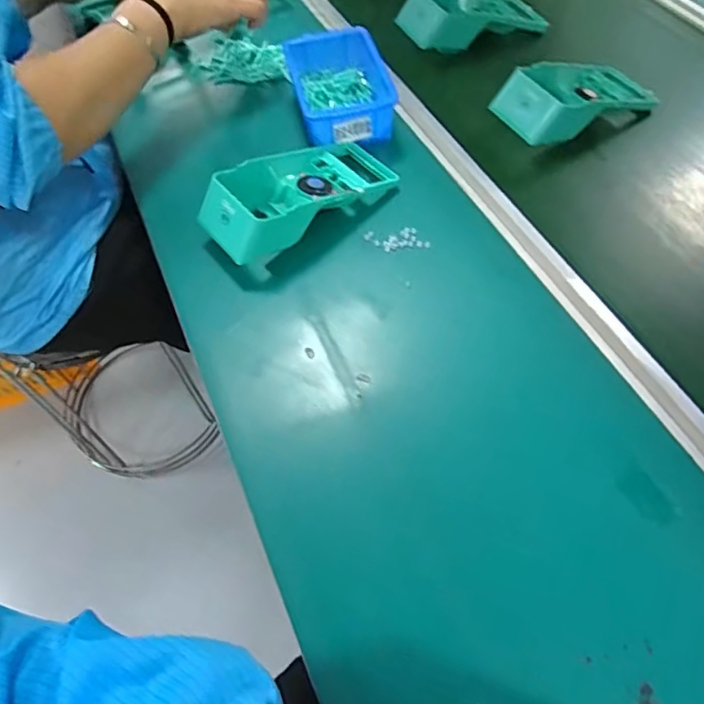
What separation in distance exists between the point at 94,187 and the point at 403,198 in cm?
40.2

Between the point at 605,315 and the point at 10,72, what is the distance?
1.709 ft

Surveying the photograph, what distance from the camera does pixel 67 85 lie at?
45.4 cm

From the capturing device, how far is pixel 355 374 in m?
0.430

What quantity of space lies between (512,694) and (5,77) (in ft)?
1.843

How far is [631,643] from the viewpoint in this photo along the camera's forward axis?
32.5 cm

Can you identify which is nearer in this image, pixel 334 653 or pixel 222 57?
pixel 334 653

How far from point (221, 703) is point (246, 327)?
0.279 meters

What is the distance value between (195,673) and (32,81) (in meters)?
0.450

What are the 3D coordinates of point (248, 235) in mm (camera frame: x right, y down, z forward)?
(-90, -101, 461)

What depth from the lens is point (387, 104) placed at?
1.783 ft

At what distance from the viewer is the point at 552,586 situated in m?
0.346

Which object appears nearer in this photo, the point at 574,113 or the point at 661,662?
the point at 661,662

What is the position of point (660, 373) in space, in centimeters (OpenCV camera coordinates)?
(24.8, 1.7, 42.9)

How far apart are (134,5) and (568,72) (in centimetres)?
47.1

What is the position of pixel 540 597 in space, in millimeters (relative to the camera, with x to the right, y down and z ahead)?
(122, 159, 344)

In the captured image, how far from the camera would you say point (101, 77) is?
1.577ft

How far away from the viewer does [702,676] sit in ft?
1.046

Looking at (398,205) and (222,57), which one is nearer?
(398,205)

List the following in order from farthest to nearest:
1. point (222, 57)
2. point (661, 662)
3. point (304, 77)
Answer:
point (222, 57), point (304, 77), point (661, 662)

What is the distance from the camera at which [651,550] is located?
34.9 cm

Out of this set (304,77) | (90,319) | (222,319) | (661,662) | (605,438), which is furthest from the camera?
(90,319)

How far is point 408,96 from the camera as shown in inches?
24.16
